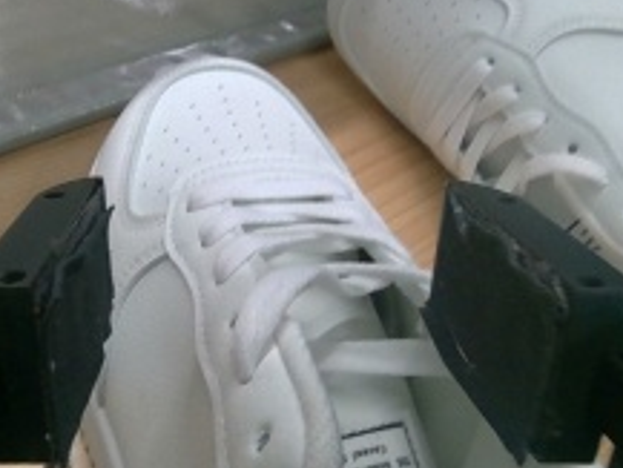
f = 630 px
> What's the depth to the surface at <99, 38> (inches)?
11.8 inches.
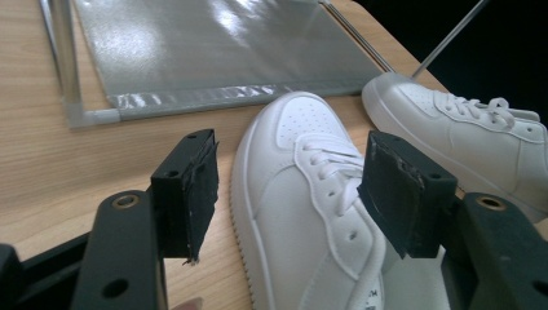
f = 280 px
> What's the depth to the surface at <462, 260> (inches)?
2.7 inches.
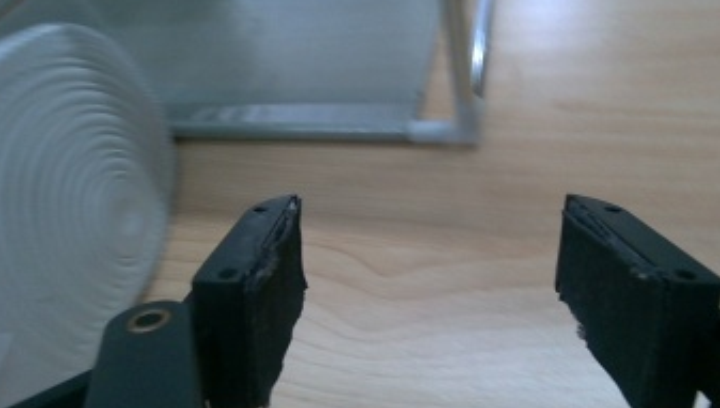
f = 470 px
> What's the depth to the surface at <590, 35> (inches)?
10.3 inches.
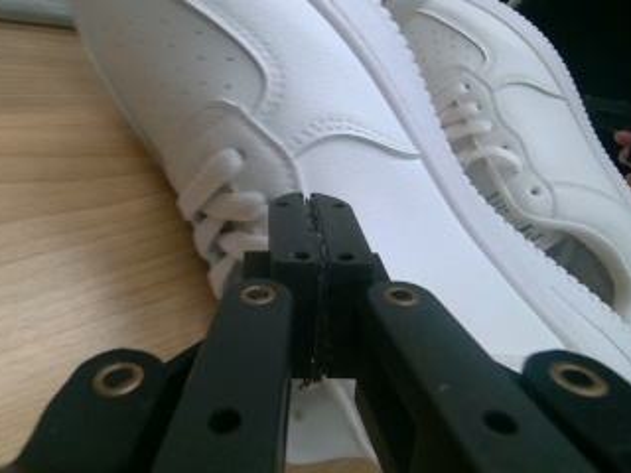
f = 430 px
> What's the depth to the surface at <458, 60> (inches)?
10.9 inches.
